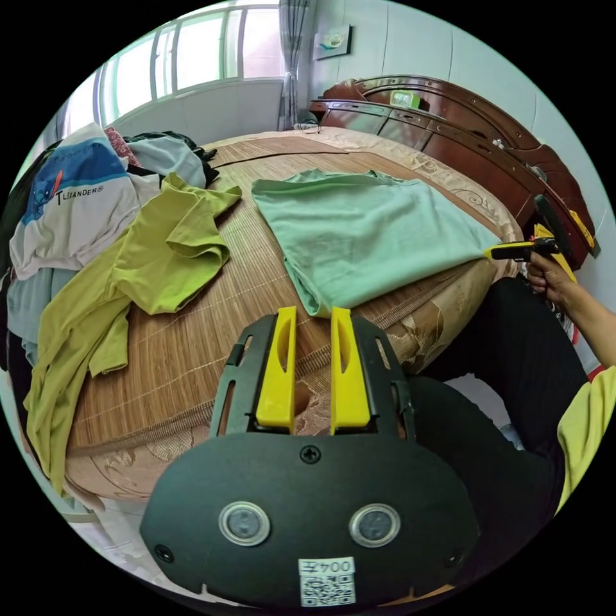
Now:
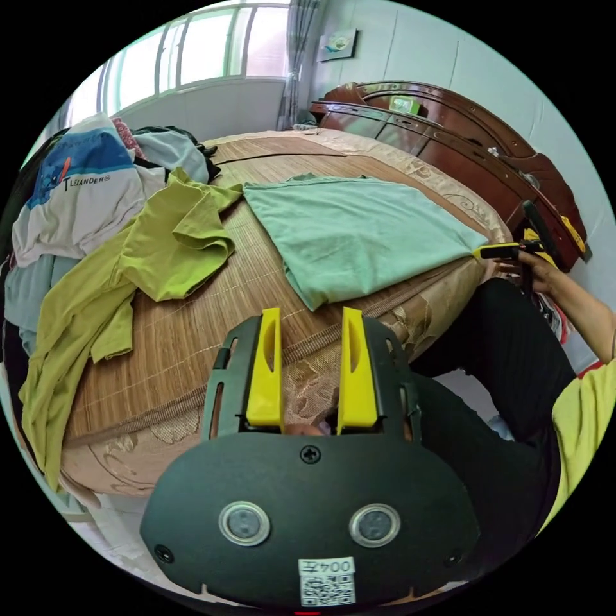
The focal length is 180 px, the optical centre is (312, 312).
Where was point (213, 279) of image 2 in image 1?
[207, 290]
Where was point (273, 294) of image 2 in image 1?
[268, 305]
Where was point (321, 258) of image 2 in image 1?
[325, 262]
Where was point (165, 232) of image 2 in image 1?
[159, 241]
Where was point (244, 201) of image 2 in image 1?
[241, 204]
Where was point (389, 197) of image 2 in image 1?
[395, 194]
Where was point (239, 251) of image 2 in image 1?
[235, 259]
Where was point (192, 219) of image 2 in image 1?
[185, 226]
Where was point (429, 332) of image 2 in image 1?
[441, 341]
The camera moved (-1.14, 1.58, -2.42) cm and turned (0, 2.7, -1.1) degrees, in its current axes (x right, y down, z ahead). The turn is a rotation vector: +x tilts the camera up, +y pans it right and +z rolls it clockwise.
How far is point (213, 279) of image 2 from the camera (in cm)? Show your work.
In image 1: (207, 290)
Lens distortion: too large to triangulate
Depth by eye: about 25.9 cm
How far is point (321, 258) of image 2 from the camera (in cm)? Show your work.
In image 1: (325, 262)
Lens distortion: small
Corrected for the turn = (325, 262) rotated by (0, -2.7, 1.1) degrees = (317, 262)
Parallax in x = 317 - 321 = -4 px, too small to triangulate
Depth by eye: about 29.6 cm
